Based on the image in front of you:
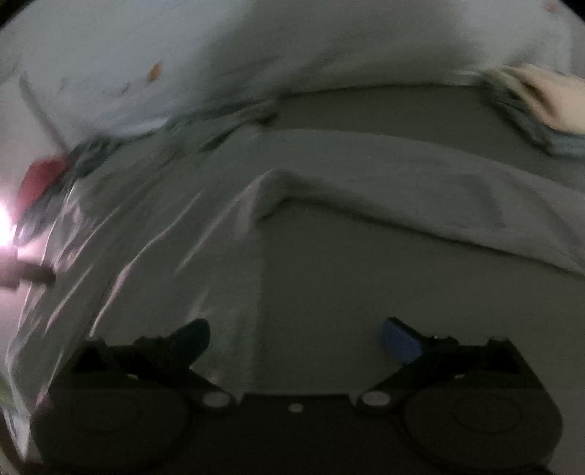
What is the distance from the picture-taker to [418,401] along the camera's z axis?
5.1 cm

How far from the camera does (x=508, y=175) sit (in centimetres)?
20.3

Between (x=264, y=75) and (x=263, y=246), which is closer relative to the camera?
(x=263, y=246)

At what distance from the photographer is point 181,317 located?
18.2 centimetres

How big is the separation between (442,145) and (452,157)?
0.030 m

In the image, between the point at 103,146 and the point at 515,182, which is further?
the point at 103,146

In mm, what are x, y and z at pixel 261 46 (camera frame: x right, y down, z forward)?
(-66, -369, 374)

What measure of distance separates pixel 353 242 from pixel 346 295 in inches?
1.78

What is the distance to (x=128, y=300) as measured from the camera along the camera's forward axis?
210 mm

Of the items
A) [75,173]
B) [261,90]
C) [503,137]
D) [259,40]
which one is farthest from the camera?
[75,173]

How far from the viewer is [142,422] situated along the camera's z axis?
4.1cm

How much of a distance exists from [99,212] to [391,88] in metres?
0.559

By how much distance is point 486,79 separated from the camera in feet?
1.025

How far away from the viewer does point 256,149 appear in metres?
0.325

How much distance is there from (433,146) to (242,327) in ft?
0.867

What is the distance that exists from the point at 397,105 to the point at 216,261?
349mm

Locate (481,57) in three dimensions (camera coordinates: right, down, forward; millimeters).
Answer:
(321, -346, 296)

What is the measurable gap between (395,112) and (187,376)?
39.8 centimetres

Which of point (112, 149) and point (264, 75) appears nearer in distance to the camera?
point (264, 75)

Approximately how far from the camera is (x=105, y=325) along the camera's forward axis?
0.646 ft

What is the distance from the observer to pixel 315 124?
351 mm

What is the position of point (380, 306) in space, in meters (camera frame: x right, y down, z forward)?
(0.050, 0.031, 0.156)

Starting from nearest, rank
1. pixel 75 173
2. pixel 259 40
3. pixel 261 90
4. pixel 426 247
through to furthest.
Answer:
pixel 426 247, pixel 259 40, pixel 261 90, pixel 75 173
